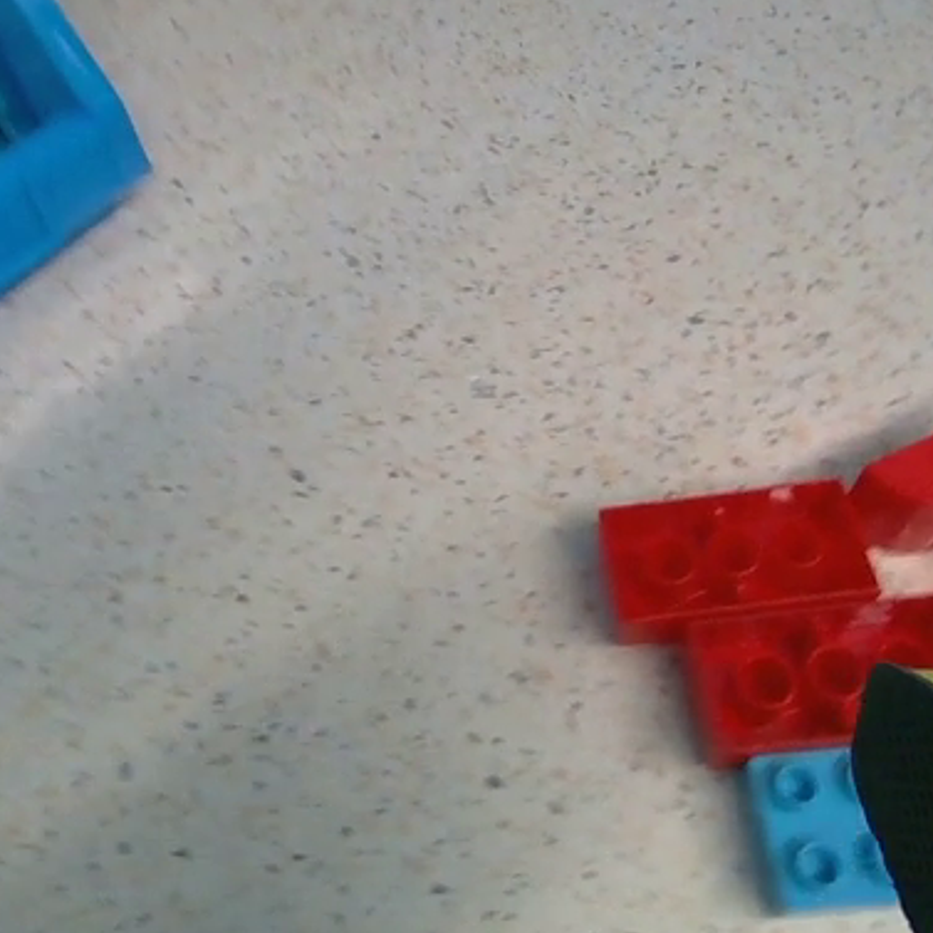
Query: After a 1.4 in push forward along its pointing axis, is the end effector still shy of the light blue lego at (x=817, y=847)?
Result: Yes
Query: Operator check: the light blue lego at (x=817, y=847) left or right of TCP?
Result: right
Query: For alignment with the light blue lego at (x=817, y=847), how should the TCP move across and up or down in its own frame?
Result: Right by 3.6 in / down by 4.5 in
